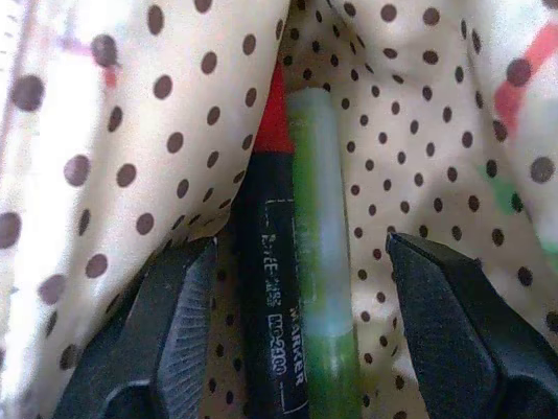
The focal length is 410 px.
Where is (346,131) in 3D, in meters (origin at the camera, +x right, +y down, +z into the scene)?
(0.021, -0.025, 0.130)

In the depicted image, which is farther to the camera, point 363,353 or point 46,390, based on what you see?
point 363,353

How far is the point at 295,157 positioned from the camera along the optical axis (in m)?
0.128

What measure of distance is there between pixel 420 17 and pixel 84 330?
9.2 cm

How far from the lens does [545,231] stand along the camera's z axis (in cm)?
6.4

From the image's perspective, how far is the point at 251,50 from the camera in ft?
0.264

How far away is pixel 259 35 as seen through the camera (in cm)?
8.2

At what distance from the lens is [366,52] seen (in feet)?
0.364

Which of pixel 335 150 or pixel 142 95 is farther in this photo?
pixel 335 150

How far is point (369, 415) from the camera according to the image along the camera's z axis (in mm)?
128

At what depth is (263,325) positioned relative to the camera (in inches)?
4.67

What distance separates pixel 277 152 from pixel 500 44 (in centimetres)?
6.6

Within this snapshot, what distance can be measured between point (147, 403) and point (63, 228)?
0.092 ft

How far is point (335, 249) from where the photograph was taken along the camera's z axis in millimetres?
129

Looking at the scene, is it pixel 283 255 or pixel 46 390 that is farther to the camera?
pixel 283 255

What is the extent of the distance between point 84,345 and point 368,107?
3.85 inches

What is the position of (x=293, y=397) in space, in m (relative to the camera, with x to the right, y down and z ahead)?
(0.004, 0.055, 0.119)

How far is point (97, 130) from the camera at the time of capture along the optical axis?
0.199ft

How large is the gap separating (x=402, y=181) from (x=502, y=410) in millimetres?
71

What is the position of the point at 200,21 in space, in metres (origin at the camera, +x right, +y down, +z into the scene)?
(-0.013, -0.031, 0.068)

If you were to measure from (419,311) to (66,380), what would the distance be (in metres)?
0.068
